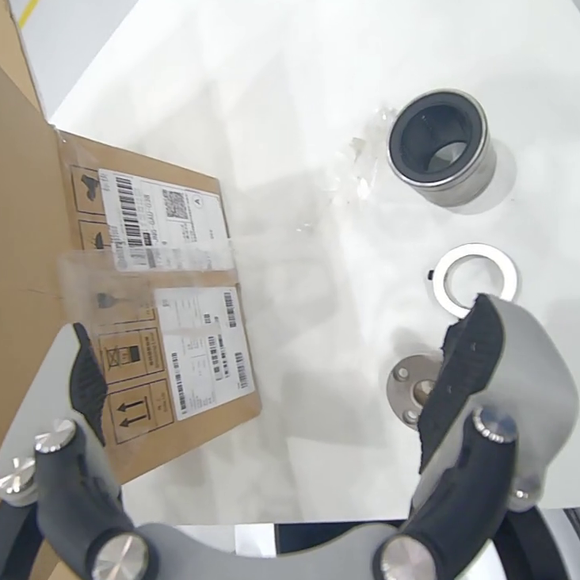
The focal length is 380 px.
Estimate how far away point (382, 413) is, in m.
0.291
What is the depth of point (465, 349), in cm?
8.6
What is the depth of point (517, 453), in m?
0.067
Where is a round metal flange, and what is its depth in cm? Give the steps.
Position in the image: (410, 379)
Endpoints: (396, 416), (422, 354)
Size in the image = sqrt((422 - 396)^2 + (416 - 354)^2) = 67 px
Real size: about 5.0 cm
Distance from the camera = focal length * real size / size in the image = 380 * 5.0 / 67 = 28.4 cm
